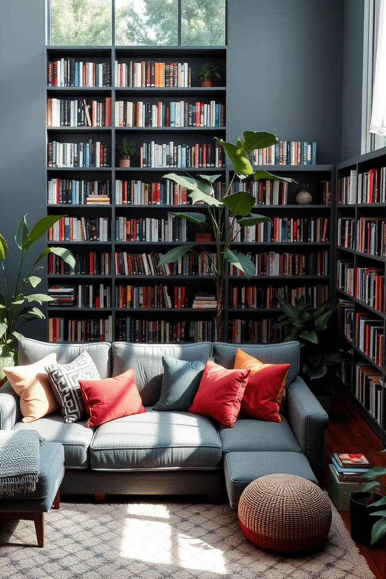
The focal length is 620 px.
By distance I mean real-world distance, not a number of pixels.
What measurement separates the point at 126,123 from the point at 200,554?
4052 mm

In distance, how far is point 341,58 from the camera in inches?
236

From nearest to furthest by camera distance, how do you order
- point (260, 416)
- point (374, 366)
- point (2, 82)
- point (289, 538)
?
point (289, 538)
point (260, 416)
point (374, 366)
point (2, 82)

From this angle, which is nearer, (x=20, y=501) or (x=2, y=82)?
(x=20, y=501)

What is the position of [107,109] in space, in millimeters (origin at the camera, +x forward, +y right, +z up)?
(5813, -814, 1715)

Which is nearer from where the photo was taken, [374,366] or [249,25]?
[374,366]

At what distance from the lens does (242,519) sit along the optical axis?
10.4 feet

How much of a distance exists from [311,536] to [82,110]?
432 cm

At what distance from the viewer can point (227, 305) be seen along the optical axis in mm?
5930

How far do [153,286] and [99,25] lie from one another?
2606 millimetres

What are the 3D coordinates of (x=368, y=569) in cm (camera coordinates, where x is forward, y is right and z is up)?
(299, 82, -130)

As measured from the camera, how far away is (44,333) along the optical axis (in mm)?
6058

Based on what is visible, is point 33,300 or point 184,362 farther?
point 33,300

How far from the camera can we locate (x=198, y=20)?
19.4 feet

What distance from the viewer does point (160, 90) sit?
583 centimetres

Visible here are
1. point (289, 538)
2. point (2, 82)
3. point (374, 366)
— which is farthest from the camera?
point (2, 82)

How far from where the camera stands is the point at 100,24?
5.89 metres

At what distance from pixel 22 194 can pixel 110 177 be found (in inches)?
34.5

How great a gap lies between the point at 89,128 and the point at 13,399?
293 cm

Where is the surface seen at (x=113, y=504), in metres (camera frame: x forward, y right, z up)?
(3.67, -0.47, -1.24)

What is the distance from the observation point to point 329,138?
19.9ft

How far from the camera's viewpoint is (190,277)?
594 cm

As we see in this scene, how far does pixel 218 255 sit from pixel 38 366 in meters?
2.00
